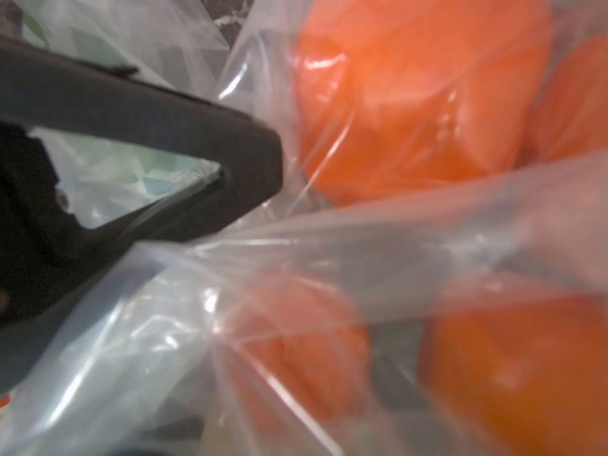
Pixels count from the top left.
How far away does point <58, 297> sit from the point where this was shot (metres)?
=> 0.049 metres
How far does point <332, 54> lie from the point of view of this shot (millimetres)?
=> 66 millimetres
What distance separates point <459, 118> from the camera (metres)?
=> 0.060 metres
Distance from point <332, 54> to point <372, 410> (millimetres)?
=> 93 millimetres
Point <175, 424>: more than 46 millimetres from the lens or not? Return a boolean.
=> true
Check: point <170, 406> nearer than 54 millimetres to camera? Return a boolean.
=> false
